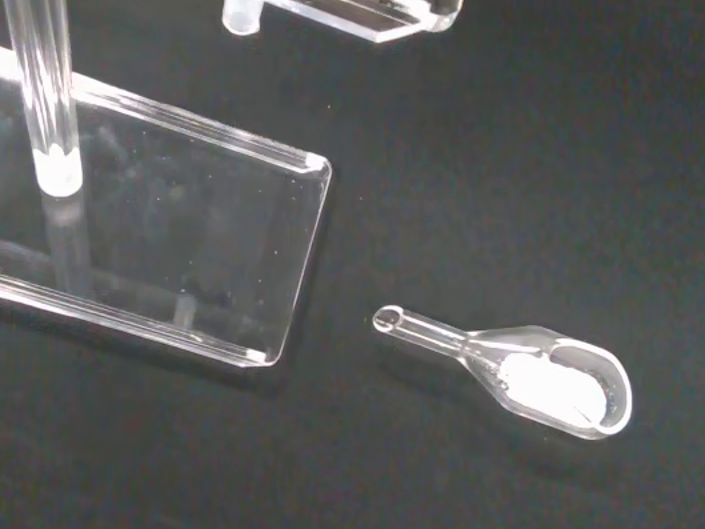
Question: Depth check: is the point at (320,1) in front of the point at (97,379) from the camera's point of view? (Y/N)
Answer: Y.

Question: How far does the point at (689,285) lie from the point of view of this shot?
Answer: 36.9 cm.

Question: Check which of the point at (212,267) and the point at (637,197) is farther from the camera.
Answer: The point at (637,197).

Question: The point at (576,79) vs the point at (565,407): is the first one farther from the camera? (Y/N)
Answer: Y.

